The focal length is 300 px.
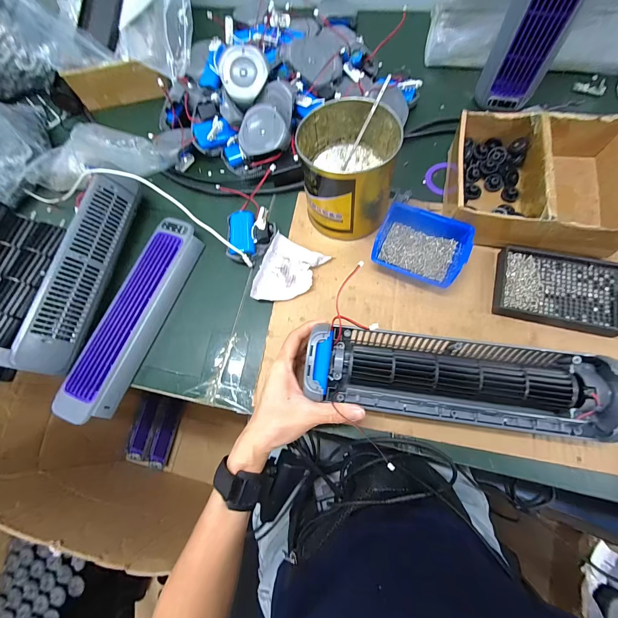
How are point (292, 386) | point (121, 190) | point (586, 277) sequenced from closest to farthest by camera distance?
point (292, 386)
point (586, 277)
point (121, 190)

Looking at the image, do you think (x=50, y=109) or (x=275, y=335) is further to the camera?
(x=50, y=109)

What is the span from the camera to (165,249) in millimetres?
445

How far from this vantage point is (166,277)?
43.1 cm

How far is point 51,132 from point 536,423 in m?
0.878

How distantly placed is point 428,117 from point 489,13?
150mm

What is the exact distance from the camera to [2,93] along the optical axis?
58.4 centimetres

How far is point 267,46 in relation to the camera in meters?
0.496

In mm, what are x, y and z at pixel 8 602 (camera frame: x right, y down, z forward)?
(-697, 681, 702)

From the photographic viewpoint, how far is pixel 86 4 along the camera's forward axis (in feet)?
1.781

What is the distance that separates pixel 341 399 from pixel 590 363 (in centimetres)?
25.8

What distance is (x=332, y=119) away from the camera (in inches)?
15.33

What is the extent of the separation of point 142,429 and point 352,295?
3.121ft

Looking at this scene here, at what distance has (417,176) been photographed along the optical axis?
46.8 centimetres

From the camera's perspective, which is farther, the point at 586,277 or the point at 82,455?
the point at 82,455

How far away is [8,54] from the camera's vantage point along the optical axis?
55.3cm

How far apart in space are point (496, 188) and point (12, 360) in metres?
0.660

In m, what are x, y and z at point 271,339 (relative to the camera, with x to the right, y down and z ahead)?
(-0.050, 0.040, 0.405)

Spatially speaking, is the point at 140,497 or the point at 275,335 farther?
the point at 140,497

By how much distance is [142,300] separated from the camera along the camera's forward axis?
1.389 feet

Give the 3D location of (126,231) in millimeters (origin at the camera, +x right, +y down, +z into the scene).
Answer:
(-282, -120, 468)

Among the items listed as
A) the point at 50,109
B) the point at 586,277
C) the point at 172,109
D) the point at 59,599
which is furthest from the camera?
the point at 59,599

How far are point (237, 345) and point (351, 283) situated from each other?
17.7 centimetres
